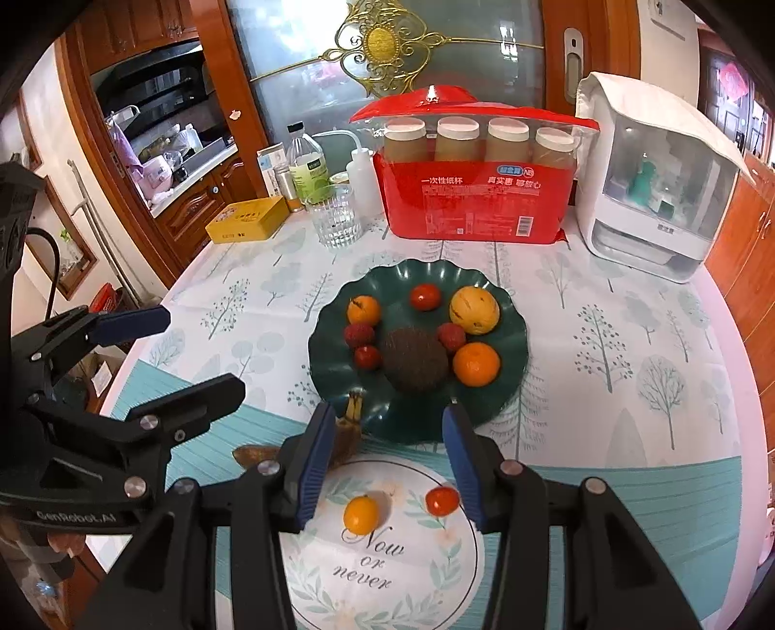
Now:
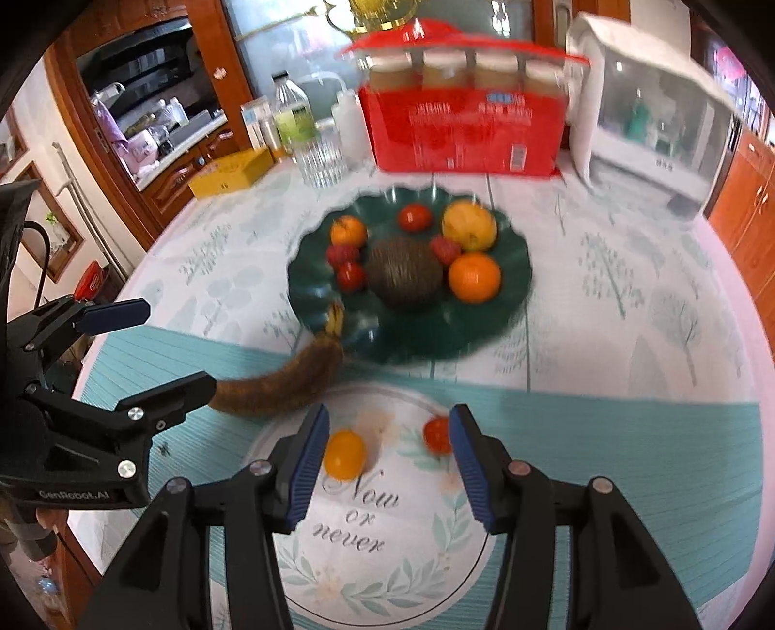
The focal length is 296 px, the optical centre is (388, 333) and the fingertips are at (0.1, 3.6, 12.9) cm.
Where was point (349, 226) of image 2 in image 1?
[364, 305]
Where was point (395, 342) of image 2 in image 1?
[405, 425]
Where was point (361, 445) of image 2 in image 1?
[375, 507]
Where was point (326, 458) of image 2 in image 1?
[345, 515]
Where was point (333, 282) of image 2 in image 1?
[351, 360]
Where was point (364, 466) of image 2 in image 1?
[376, 523]
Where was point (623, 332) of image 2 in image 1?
[609, 405]
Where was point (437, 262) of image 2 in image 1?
[443, 350]
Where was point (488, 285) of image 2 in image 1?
[488, 372]
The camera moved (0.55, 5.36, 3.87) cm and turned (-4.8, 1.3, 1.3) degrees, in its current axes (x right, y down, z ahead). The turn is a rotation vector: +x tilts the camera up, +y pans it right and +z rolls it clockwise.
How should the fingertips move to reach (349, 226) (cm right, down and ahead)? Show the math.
Match in image 1: (364, 305)
Lens distortion: too large to triangulate
Depth by eye ~ 29.6 cm
Right of the camera ~ -4.1 cm
Down from the camera ~ -11.3 cm
From the fingertips = (right, down, depth) - fingertips = (-4.1, -11.3, 29.6) - (0.1, 3.6, 12.9) = (-4.2, -14.9, 16.7) cm
Between the fingers? no
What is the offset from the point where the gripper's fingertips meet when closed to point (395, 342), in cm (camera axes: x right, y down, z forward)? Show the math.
Match in image 1: (405, 425)
Lens distortion: small
With the camera's turn undone = (405, 425) rotated by (4.8, -1.3, -1.3) degrees = (400, 398)
Shift in y = 398 - 342 = 56 px
Pixels from centre = 398 - 333 = 65 px
Depth = (focal length * move down - pixels from centre * move ahead) / shift = (296 * 5.36 - 65 * 3.87) / 56 = (1586.56 - 251.55) / 56 = 1335.01 / 56 = 23.8 cm
Right of the camera = (x - centre x) * depth / focal length = (395 - 388) * 23.8 / 296 = 0.6 cm
Down from the camera = (y - centre y) * depth / focal length = (342 - 333) * 23.8 / 296 = 0.7 cm
From the fingertips = (right, down, depth) - fingertips = (0.6, 0.7, 23.8) - (0.1, 3.6, 12.9) = (0.5, -2.9, 10.9) cm
Between the fingers? no
